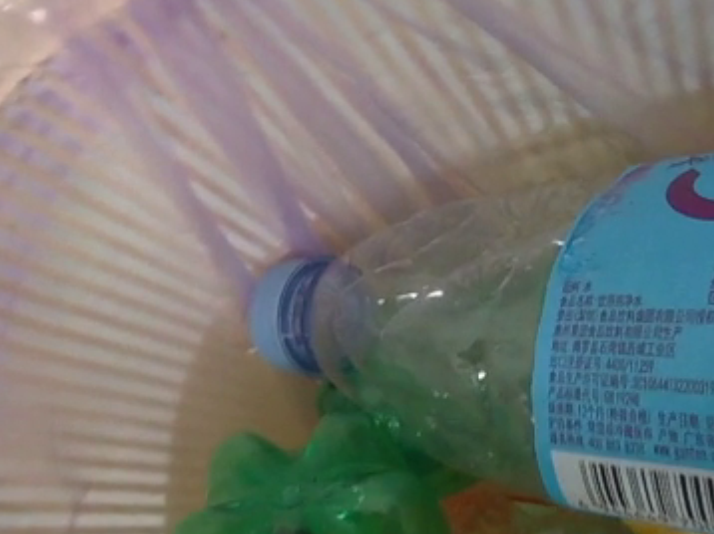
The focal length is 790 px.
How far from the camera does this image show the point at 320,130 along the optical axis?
0.560 feet

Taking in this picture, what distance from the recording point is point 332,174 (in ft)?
0.603

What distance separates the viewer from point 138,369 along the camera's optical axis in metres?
0.194

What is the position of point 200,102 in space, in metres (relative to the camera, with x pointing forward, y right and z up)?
(0.156, -0.031, 0.032)

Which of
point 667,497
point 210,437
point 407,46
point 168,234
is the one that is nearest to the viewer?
point 667,497

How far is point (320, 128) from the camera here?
17.0cm

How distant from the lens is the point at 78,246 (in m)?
0.169

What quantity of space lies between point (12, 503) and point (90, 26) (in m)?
0.102

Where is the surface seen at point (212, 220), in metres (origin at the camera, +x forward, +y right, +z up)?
(0.184, -0.034, 0.011)

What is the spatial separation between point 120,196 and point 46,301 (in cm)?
2.8

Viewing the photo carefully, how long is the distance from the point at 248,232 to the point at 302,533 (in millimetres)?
74

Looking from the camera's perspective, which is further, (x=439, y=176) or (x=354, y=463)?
(x=439, y=176)

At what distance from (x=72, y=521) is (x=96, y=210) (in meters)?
0.074

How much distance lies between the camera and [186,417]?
210mm

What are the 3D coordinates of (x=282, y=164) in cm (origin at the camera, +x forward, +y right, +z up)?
(17.7, -1.7, 2.3)

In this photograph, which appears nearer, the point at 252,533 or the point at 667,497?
the point at 667,497

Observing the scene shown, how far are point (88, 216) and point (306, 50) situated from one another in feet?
0.192

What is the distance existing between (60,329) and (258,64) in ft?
0.242

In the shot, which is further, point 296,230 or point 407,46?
point 296,230

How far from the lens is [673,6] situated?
155mm

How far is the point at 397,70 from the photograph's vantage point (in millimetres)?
160

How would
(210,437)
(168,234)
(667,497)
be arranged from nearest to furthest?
(667,497), (168,234), (210,437)

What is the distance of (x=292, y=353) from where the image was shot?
200 millimetres
